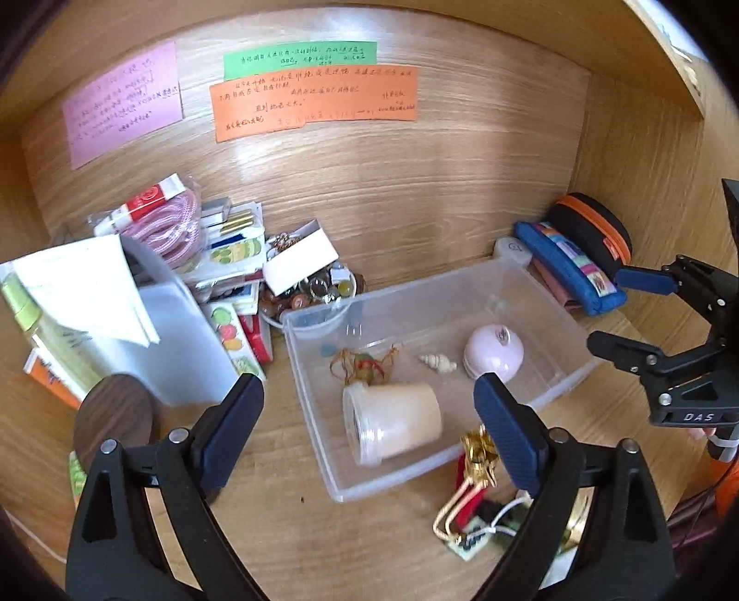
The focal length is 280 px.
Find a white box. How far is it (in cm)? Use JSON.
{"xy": [300, 264], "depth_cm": 25.9}
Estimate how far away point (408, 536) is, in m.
0.17
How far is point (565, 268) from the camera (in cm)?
32.8
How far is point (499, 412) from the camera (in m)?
0.08
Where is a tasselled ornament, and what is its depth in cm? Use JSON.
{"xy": [365, 365], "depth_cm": 27.1}
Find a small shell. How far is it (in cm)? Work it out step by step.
Pixel: (438, 364)
Endpoints: (424, 364), (457, 364)
Size in the image = 457 − 424 = 33 px
Real size ≈ 3.4 cm
Depth = focal length × real size ÷ size in the image = 280 × 3.4 ÷ 33 = 28.8 cm
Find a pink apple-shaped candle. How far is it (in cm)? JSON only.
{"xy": [493, 354], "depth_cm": 25.0}
